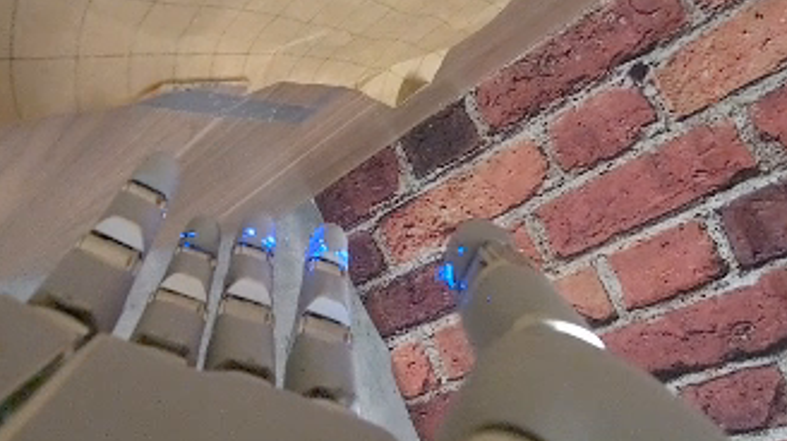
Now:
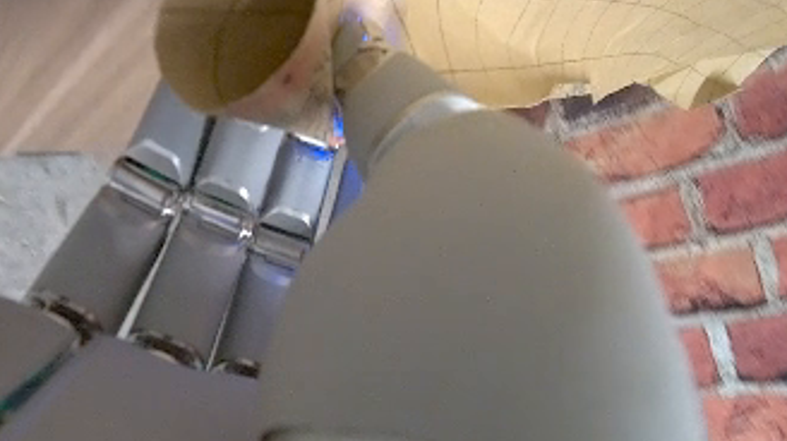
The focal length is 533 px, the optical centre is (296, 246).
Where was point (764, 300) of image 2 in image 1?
[615, 313]
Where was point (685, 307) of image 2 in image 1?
hidden
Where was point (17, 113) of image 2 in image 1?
out of view
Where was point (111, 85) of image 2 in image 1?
out of view
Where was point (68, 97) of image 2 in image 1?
out of view
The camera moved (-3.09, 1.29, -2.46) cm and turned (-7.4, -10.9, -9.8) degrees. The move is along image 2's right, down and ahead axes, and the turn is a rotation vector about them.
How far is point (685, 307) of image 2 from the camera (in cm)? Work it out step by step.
In image 1: hidden, so can't triangulate
Depth by eye ~ 54.8 cm
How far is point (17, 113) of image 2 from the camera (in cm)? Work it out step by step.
In image 1: out of view, so can't triangulate
Depth by eye ~ 31.3 cm
